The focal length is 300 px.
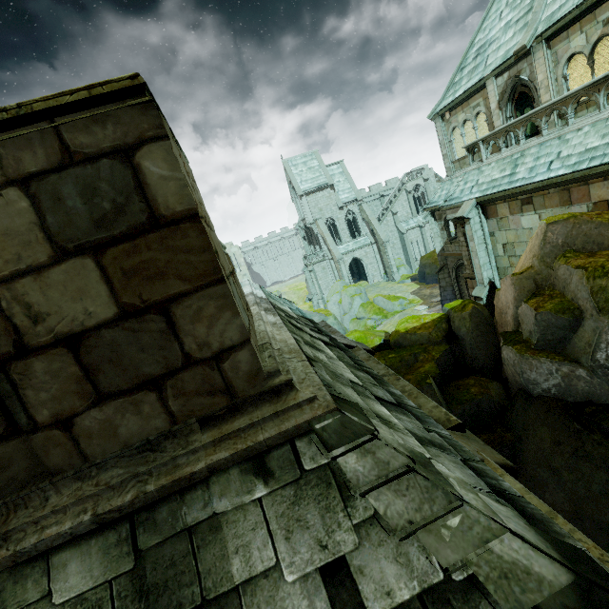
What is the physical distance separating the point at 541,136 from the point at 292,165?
35.9 meters

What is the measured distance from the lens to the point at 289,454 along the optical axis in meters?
1.75

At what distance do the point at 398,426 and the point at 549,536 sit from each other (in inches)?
40.7

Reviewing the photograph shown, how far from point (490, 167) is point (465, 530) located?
1696cm

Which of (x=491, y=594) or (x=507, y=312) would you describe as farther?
(x=507, y=312)

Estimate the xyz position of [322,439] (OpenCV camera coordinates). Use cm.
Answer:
(10, 77, 175)

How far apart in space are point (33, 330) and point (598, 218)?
1290cm

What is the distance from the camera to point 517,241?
13.9 m

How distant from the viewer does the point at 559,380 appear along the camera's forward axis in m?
8.98

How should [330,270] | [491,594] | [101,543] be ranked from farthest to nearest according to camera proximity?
1. [330,270]
2. [101,543]
3. [491,594]

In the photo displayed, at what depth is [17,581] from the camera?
60.8 inches

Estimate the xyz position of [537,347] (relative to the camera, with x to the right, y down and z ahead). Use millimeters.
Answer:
(7324, 1363, 9586)

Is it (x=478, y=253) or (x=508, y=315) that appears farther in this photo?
(x=478, y=253)

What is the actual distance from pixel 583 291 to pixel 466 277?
9792 mm

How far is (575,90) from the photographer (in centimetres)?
1048

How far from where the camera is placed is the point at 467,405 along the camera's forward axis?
34.8ft

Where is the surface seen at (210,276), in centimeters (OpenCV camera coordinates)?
(-55, -16, 178)

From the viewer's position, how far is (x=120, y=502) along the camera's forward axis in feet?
5.45

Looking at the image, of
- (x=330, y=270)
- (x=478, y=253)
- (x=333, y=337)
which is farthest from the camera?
(x=330, y=270)

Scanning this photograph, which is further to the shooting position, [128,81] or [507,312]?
[507,312]

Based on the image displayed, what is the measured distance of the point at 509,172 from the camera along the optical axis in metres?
13.2

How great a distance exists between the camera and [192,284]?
5.77ft

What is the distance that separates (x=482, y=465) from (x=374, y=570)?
1.56 metres
